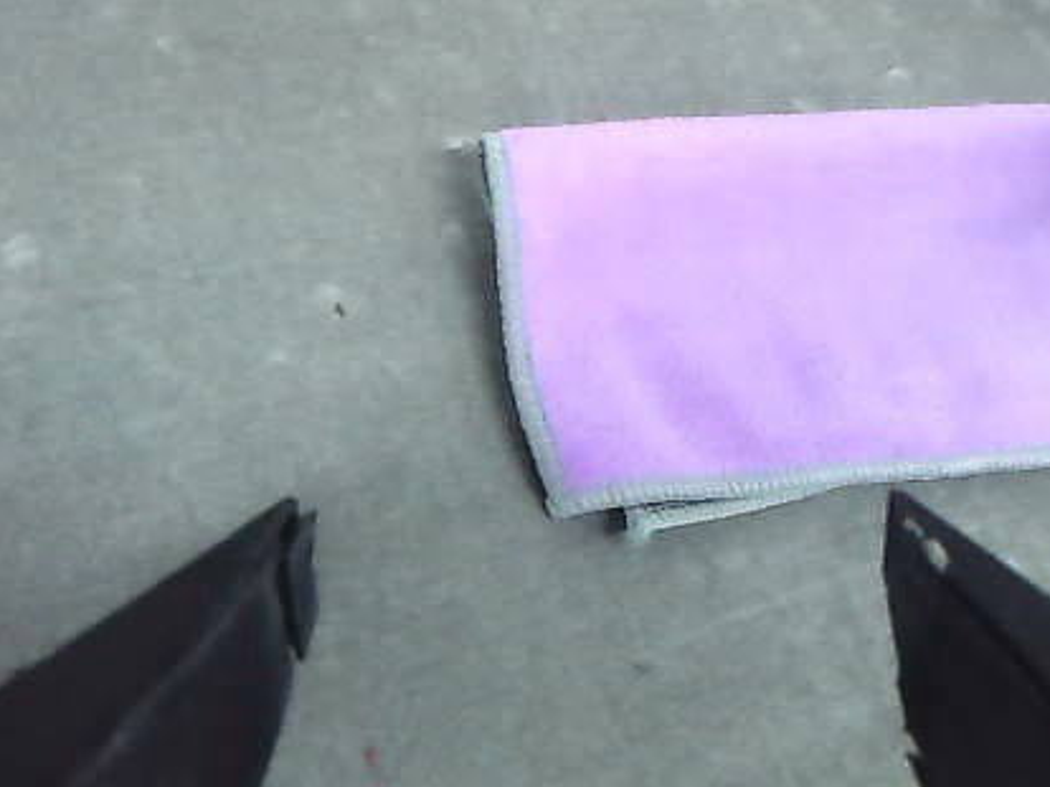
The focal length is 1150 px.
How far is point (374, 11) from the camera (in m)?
0.373
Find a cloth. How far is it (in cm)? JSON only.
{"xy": [762, 310], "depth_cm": 34.2}
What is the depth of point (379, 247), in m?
0.329
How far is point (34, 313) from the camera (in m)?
0.290
